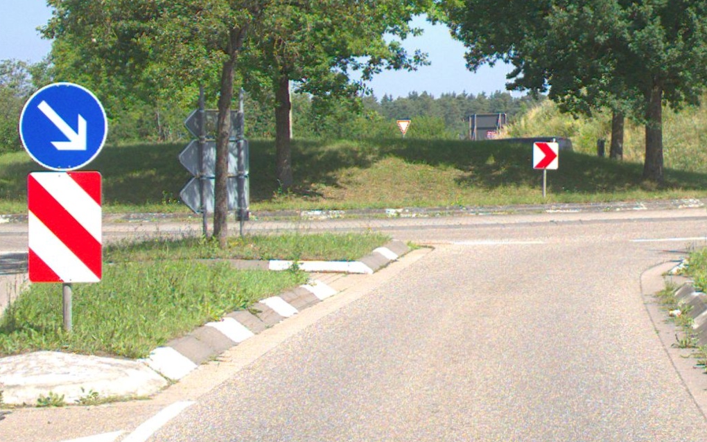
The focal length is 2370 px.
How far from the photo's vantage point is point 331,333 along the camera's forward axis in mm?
19596

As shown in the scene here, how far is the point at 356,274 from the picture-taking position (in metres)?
28.8

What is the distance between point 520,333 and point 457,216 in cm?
2264

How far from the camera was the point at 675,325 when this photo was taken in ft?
67.5

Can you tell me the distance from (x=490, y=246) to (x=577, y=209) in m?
8.81

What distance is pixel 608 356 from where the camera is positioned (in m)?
17.7

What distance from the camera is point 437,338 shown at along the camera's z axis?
63.2ft

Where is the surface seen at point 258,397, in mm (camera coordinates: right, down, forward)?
(-585, 1074, 14589)

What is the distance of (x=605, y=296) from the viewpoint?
2499 centimetres

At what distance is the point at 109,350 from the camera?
615 inches

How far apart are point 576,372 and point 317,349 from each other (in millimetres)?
2497

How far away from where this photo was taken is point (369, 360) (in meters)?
17.2

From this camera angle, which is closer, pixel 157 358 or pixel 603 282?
pixel 157 358

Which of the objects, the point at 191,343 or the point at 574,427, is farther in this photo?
the point at 191,343

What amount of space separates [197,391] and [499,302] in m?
9.53

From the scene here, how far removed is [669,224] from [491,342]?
22453 millimetres

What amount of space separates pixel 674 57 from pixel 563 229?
737 centimetres

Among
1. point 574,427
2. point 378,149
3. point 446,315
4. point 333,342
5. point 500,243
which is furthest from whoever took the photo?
point 378,149

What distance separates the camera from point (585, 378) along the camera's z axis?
15804 millimetres

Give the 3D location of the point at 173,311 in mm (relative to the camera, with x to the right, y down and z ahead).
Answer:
(-1394, 698, 18520)

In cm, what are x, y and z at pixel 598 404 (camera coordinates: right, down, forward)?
(147, 110, 1425)

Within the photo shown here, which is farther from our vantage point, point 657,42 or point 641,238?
point 657,42

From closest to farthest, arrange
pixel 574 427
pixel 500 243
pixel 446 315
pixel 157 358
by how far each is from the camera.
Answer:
1. pixel 574 427
2. pixel 157 358
3. pixel 446 315
4. pixel 500 243
